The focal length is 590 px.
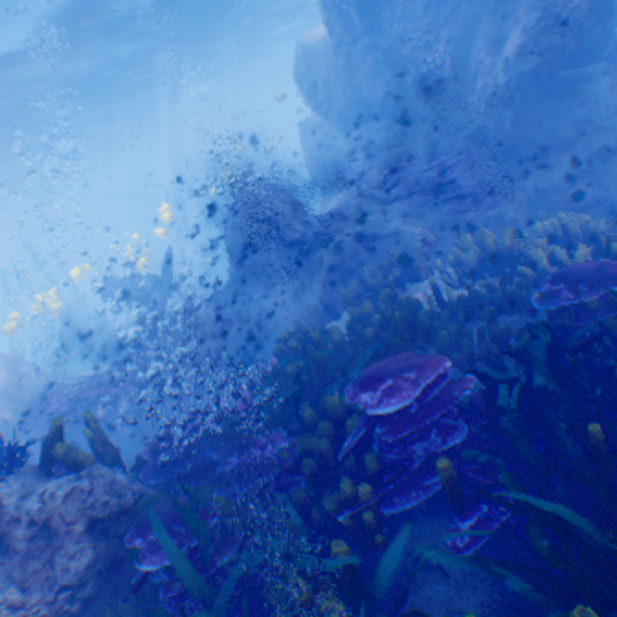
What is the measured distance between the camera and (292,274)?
16408 mm

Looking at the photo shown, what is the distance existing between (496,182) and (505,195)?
323 millimetres

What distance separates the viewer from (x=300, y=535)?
204 inches

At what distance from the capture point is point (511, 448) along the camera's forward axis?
5673mm

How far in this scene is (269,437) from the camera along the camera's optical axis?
6.16m

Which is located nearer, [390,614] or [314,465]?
[390,614]

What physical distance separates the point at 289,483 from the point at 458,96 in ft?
37.4

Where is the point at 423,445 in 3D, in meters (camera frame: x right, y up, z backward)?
(0.96, -1.15, -5.71)

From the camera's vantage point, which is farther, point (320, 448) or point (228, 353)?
point (228, 353)

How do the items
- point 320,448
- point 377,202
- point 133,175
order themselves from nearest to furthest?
1. point 320,448
2. point 377,202
3. point 133,175

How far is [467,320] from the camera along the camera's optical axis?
9144mm

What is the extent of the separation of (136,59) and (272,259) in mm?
14853

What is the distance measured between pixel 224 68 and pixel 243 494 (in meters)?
35.5

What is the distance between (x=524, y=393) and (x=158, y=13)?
21689 millimetres

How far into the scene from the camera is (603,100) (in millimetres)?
11835

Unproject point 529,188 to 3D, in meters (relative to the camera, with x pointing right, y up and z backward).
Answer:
(4.54, 2.62, -12.89)

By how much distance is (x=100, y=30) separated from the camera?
65.6 ft

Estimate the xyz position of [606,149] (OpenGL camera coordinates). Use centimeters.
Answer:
(563, 314, -1191)

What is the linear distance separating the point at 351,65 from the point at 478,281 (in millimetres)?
10739

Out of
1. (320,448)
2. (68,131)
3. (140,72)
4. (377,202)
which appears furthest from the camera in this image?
(68,131)

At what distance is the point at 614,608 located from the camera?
423 cm

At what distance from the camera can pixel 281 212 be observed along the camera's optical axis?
1727 cm

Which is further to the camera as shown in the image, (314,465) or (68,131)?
(68,131)
